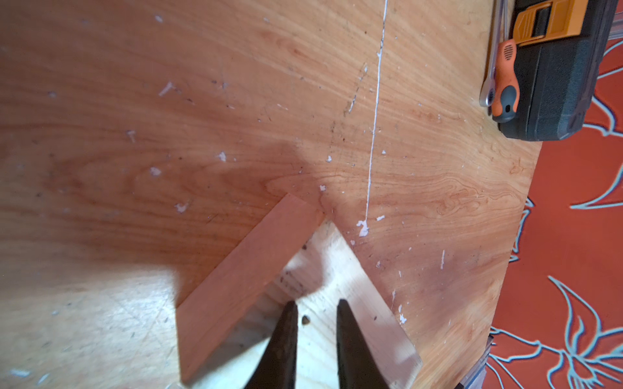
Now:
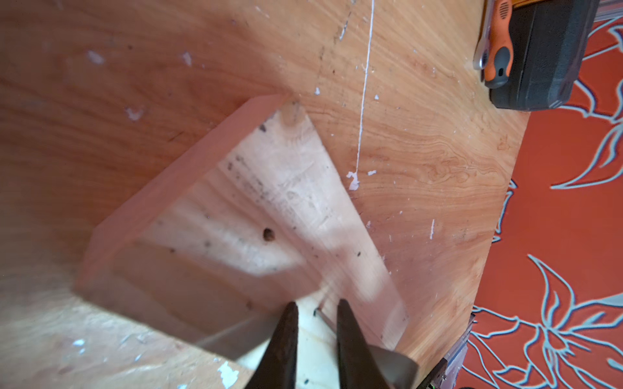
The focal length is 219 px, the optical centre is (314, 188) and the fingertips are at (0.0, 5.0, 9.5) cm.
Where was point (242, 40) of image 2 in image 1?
[265, 132]
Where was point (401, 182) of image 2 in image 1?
[409, 221]
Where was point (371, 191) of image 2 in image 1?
[380, 234]
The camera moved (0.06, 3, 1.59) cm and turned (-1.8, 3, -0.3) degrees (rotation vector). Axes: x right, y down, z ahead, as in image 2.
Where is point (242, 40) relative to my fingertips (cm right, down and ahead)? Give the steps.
Match in image 1: (265, 132)
Lens distortion: small
With the camera's turn undone = (265, 132) rotated by (1.8, -3, 0.3) degrees = (253, 124)
Disparity in y = 124 - 40 = 84 px
Pixels from centre = 124 - 188 = -64 px
Depth = (focal length × move down - pixels from centre × move ahead) / disparity = (219 × 3 - (-64) × 1.59) / 84 = (657 - (-101.76)) / 84 = 758.76 / 84 = 9.0 cm
Right of the camera ≈ -3.0 cm
Down from the camera ≈ -5.7 cm
Offset = (right, down, depth) - fingertips = (-3.0, -5.7, 9.0) - (0.0, 5.0, 9.5) = (-3.0, -10.7, -0.5) cm
Would closing now pinch that exact spot? no
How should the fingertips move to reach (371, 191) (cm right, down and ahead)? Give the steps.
Match in image 1: (380, 234)
Lens distortion: small, but non-square pixels can throw off triangulation
Depth ≈ 18.0 cm
Right of the camera = (x - centre x) × depth / focal length = (371 - 314) × 18.0 / 219 = 4.7 cm
Down from the camera = (y - centre y) × depth / focal length = (191 - 188) × 18.0 / 219 = 0.2 cm
Offset = (right, down, depth) - fingertips = (4.7, 0.2, 18.0) - (0.0, 5.0, 9.5) = (4.7, -4.8, 8.5) cm
Would closing now pinch that exact spot? no
